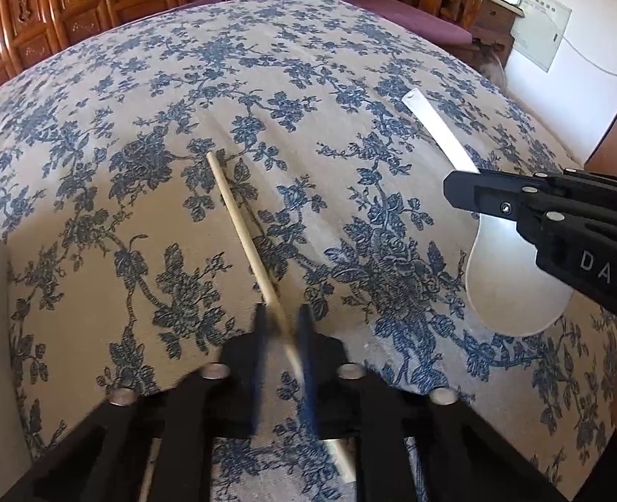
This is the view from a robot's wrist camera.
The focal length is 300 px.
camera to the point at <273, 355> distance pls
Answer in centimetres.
~12.2 centimetres
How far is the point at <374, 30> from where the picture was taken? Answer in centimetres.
~35.4 centimetres
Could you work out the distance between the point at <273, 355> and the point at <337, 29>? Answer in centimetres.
~42.0 centimetres
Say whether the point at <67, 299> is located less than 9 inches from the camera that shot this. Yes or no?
yes
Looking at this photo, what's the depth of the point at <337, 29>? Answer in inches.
~13.3 inches
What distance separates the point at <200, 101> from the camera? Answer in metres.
~0.215 metres
